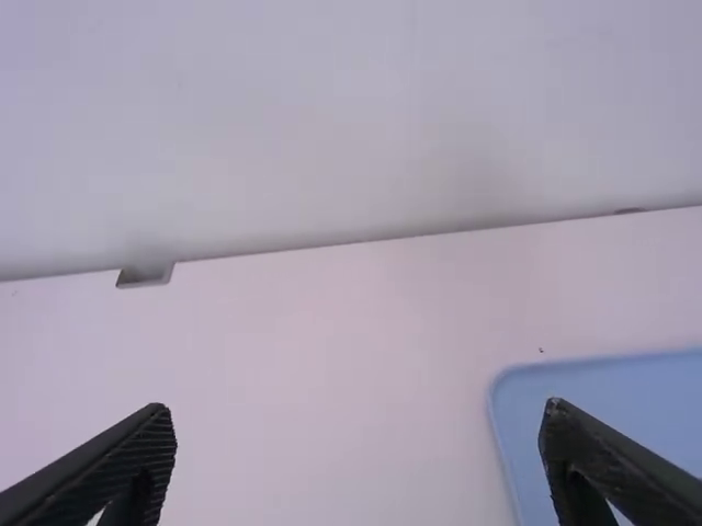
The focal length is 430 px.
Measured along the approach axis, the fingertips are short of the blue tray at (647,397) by 8 in.
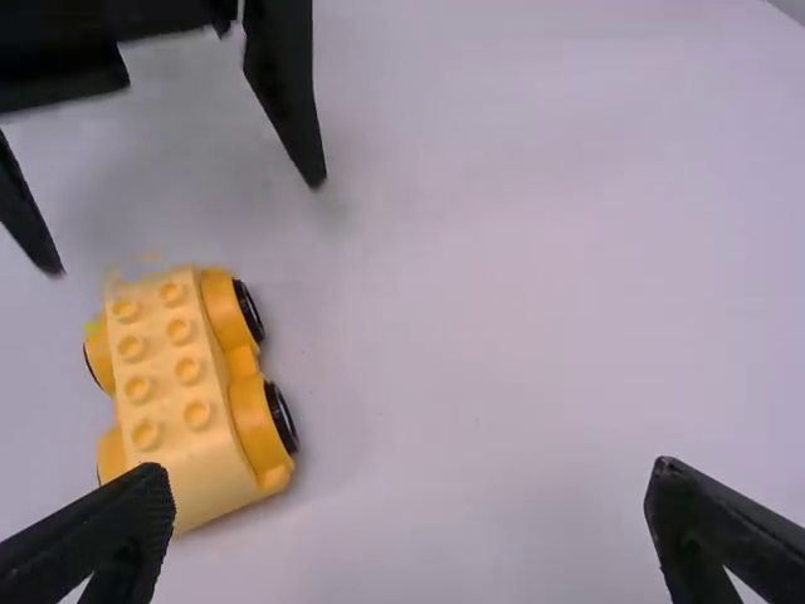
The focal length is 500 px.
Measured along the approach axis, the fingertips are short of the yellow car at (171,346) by 3 in.
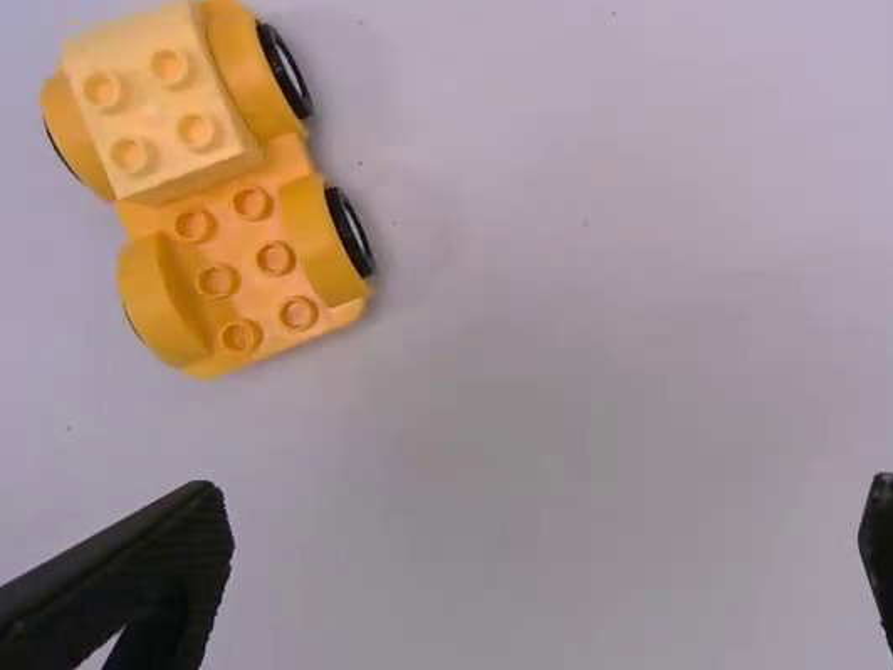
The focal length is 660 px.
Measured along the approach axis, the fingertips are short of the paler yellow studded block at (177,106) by 3 in.
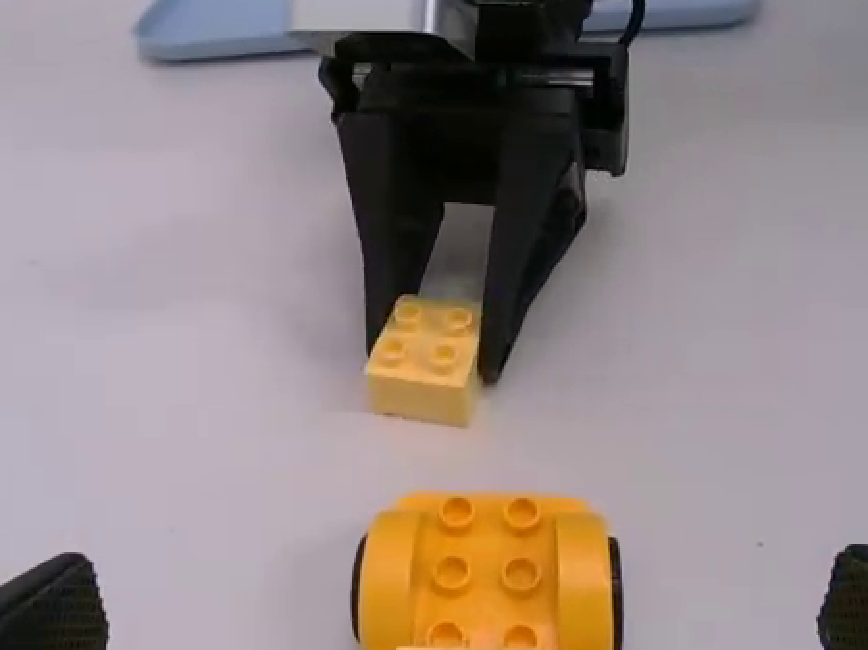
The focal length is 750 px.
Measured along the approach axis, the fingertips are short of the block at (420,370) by 5 in.
